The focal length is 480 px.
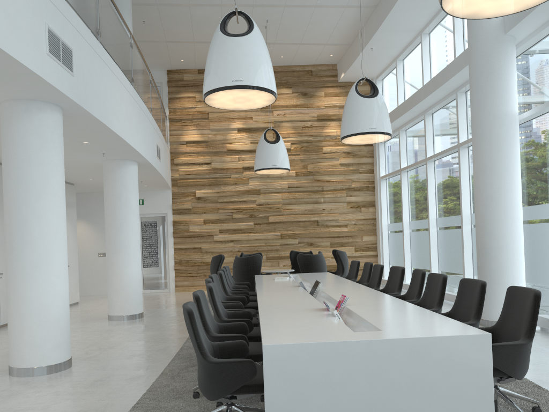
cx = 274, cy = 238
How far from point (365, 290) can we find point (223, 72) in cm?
310

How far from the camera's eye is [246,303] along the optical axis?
6924mm

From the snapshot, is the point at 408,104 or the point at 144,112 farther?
the point at 408,104

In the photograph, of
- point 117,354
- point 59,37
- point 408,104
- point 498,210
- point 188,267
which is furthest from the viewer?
point 188,267

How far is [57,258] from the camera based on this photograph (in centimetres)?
549

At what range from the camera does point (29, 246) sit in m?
5.31

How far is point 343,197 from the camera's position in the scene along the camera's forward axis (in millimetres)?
14365

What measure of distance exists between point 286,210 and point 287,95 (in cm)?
347

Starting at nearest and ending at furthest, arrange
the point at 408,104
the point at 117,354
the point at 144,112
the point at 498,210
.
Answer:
the point at 117,354 < the point at 498,210 < the point at 144,112 < the point at 408,104

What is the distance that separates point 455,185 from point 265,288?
5431 millimetres

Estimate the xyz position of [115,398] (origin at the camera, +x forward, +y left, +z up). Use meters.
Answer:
(4.41, 1.47, -1.48)

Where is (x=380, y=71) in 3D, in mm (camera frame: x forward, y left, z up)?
(13569, -3022, 4788)

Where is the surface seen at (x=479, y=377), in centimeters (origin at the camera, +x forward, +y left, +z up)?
(310, -133, -90)

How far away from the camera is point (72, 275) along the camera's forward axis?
11939 mm

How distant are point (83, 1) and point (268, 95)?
109 inches

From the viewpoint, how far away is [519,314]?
3.59 metres

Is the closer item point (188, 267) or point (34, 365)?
point (34, 365)

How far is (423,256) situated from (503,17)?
19.9 ft

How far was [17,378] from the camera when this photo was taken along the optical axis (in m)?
5.25

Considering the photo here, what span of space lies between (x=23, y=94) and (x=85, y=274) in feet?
32.6

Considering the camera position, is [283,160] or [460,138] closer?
[460,138]

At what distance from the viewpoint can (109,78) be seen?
6829mm

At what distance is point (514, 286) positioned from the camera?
12.4 ft
